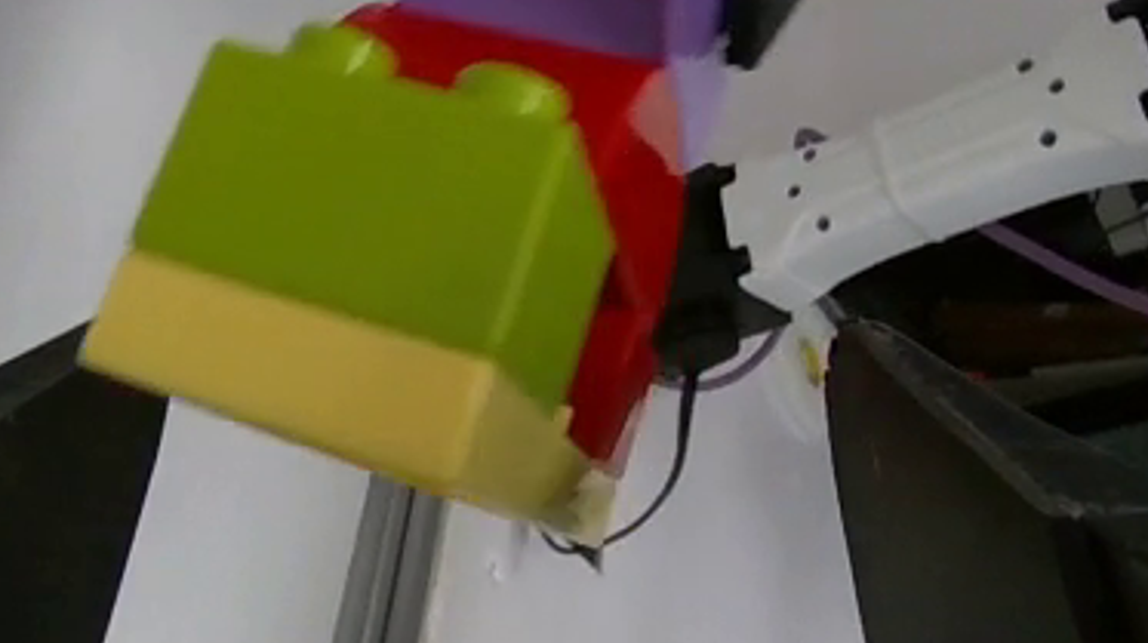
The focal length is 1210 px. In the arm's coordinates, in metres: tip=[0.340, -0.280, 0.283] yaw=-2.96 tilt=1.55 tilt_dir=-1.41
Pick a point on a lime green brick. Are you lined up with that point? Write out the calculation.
Lime green brick: pixel (429, 213)
Where the gripper would land if lowered vertically: (480, 346)
Offset right in the image ~ -0.045 m
Offset up in the image ~ -0.021 m (as if seen from straight overhead; perspective puts the point's pixel above the landing spot)
Image right, in the arm's axes = (cos(yaw), sin(yaw)) = (cos(-2.96), sin(-2.96)) = (-0.984, -0.181)
Image up, in the arm's axes = (-sin(yaw), cos(yaw)) = (0.181, -0.984)
Move = offset right * image right + offset up * image up = -0.045 * (-0.984, -0.181) + (-0.021) * (0.181, -0.984) = (0.040, 0.029) m
Goal = tip + move = (0.340, -0.280) + (0.040, 0.029) = (0.380, -0.251) m
Distance to move = sqrt(0.040**2 + 0.029**2) = 0.049 m
Lined up (within 0.02 m)? 0.049 >= 0.02, so no
